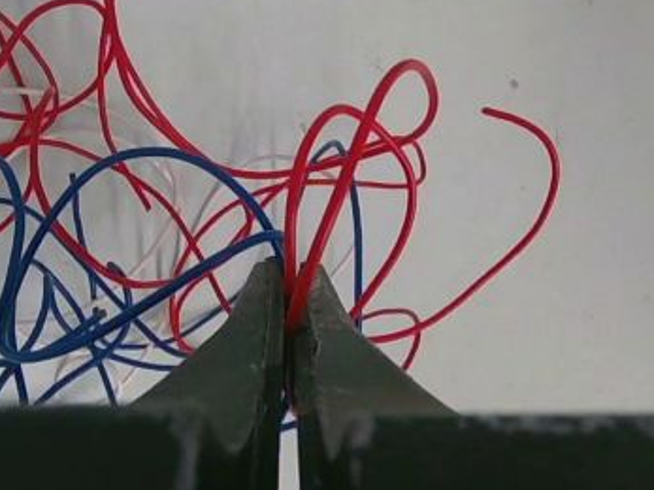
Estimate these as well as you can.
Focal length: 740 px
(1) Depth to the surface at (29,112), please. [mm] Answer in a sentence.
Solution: The surface at (29,112) is at a depth of 223 mm.
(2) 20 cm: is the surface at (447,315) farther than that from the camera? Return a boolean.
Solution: True
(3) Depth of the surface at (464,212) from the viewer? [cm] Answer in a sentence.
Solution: The range from the camera to the surface at (464,212) is 31.4 cm.
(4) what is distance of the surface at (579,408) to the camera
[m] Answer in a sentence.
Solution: The surface at (579,408) lies at roughly 0.372 m from the camera.
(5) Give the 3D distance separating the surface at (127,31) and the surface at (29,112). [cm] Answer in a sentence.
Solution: A string stretched from the surface at (127,31) to the surface at (29,112) would measure 4.2 cm.
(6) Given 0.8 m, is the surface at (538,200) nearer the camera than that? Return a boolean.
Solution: True
